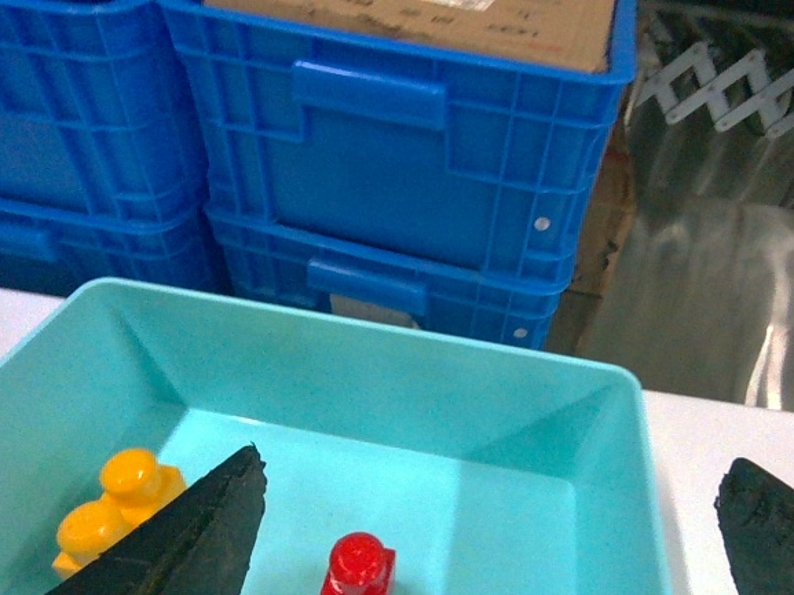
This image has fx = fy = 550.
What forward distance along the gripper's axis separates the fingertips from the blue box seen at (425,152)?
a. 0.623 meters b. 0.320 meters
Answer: b. 0.320 meters
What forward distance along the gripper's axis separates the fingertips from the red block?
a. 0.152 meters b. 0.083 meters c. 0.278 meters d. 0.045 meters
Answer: b. 0.083 meters
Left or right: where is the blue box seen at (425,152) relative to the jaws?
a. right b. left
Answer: b. left
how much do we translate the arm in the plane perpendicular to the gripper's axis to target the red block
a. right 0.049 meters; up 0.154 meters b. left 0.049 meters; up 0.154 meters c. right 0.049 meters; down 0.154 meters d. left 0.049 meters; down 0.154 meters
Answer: d. left 0.049 meters; down 0.154 meters
